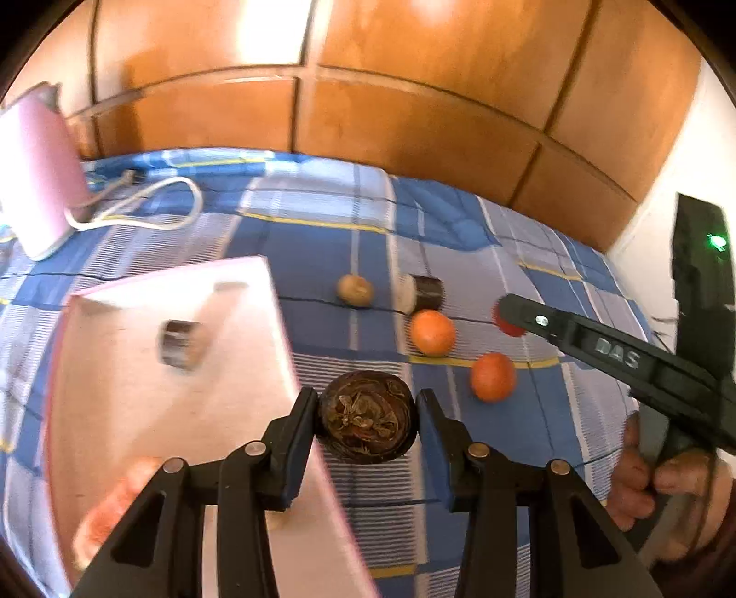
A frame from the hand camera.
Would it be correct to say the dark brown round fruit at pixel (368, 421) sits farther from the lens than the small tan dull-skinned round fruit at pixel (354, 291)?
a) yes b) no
b)
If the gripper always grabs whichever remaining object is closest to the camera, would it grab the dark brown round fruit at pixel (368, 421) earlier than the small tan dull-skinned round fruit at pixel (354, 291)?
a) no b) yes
b)
